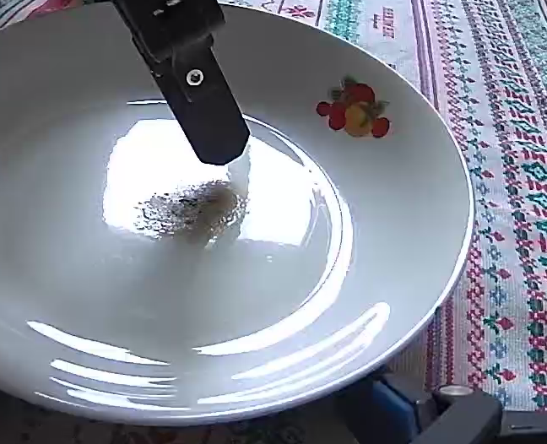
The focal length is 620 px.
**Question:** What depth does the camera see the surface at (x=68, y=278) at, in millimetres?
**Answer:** 156mm

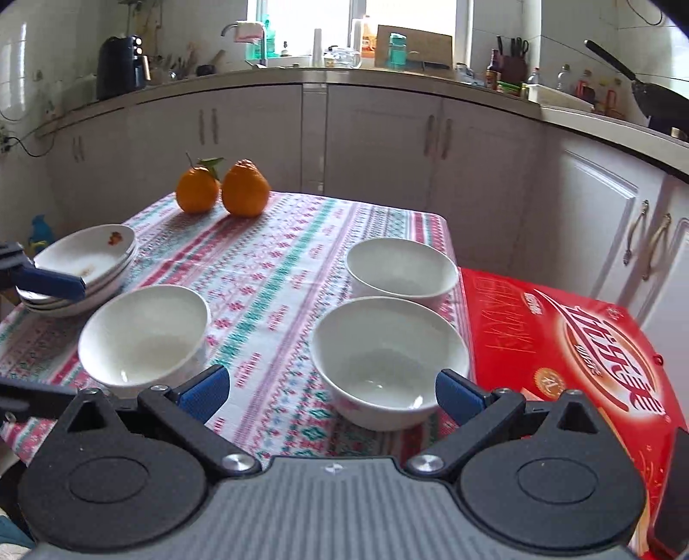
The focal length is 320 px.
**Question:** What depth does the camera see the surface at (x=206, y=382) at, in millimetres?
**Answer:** 115mm

